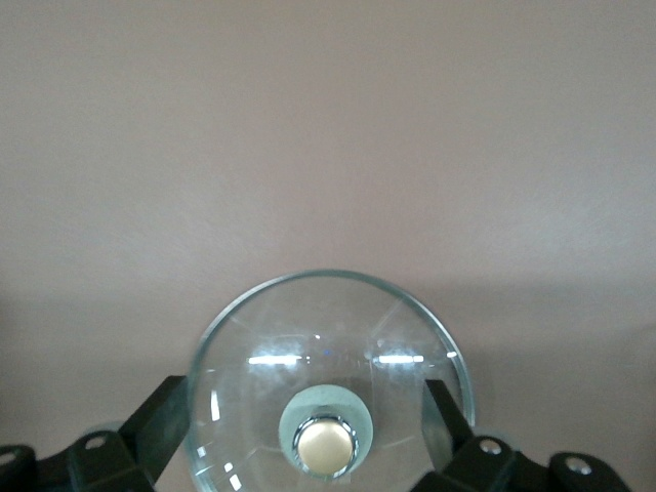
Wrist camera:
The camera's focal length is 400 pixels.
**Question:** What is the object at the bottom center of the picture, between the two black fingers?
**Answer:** A clear glass lid

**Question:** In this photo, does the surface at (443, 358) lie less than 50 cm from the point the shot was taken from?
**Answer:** yes

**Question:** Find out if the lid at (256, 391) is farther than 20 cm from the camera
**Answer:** yes

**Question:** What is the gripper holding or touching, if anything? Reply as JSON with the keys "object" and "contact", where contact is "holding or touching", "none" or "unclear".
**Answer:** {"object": "glass lid", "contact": "unclear"}

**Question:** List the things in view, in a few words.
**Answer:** Glass lid with knob, black gripper fingers, plain pale surface

